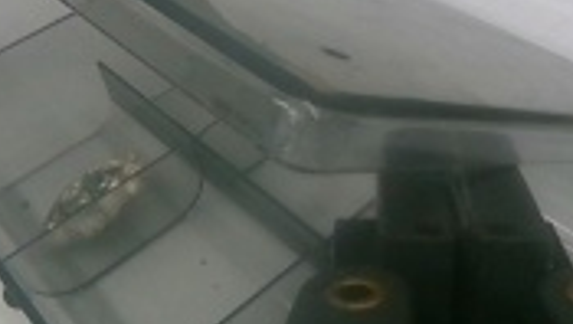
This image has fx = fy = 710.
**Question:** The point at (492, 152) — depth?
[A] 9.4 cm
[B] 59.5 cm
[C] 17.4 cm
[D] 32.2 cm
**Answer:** [A] 9.4 cm

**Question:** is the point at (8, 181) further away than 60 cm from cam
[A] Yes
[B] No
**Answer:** [B] No

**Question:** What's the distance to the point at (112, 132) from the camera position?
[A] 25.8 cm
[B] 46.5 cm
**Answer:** [A] 25.8 cm

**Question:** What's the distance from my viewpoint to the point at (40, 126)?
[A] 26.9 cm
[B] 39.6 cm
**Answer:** [A] 26.9 cm

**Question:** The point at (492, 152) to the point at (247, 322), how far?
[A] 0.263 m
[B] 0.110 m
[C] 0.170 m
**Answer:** [B] 0.110 m

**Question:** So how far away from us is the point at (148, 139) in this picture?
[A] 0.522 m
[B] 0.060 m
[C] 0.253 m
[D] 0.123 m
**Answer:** [C] 0.253 m

